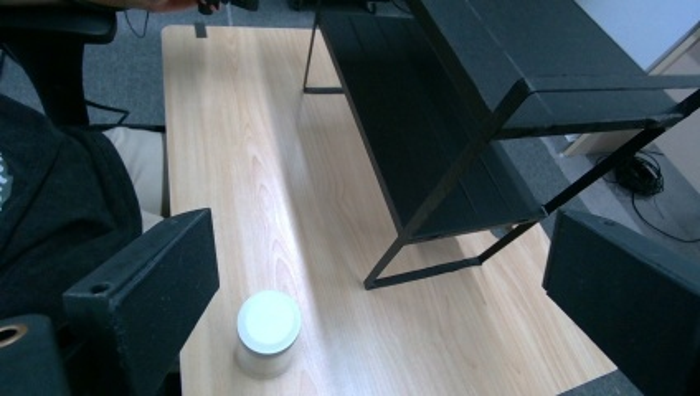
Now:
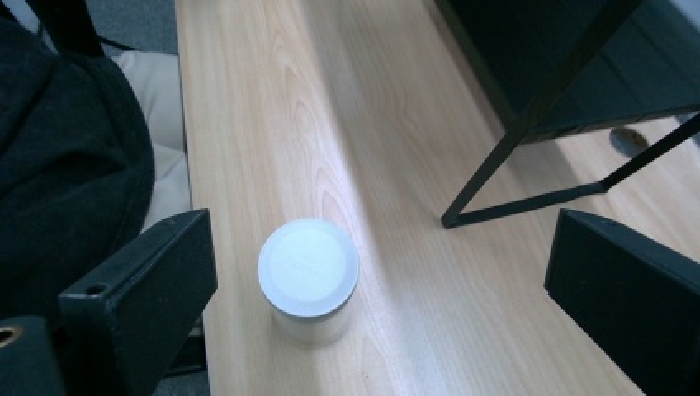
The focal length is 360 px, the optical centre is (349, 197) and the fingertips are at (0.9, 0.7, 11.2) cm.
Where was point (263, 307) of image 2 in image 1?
[227, 349]
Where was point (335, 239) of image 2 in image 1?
[285, 296]
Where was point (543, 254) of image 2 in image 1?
[435, 311]
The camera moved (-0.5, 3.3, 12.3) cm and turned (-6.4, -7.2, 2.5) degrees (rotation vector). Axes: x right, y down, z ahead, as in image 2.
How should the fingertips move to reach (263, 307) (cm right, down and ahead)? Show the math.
Same point in image 1: (227, 349)
Lens distortion: small
With the camera's turn undone = (227, 349) rotated by (6.4, 7.2, -2.5) degrees = (285, 303)
Parallax in x = 285 − 263 = 22 px
Pixels from centre = 285 − 349 = -64 px
Depth = (focal length × move right − pixels from centre × move ahead) ÷ parallax = (360 × (-0.5) − (-64) × 12.3) ÷ 22 = (-180 − (-787.2)) ÷ 22 = 607.2 ÷ 22 = 27.6 cm
Right of the camera = (x − centre x) × depth ÷ focal length = (263 − 349) × 27.6 ÷ 360 = -6.6 cm
Down from the camera = (y − centre y) × depth ÷ focal length = (307 − 197) × 27.6 ÷ 360 = 8.4 cm
From the fingertips = (right, down, depth) − fingertips = (-6.6, 8.4, 27.6) − (0.9, 0.7, 11.2) = (-7.5, 7.7, 16.4) cm
Between the fingers? no
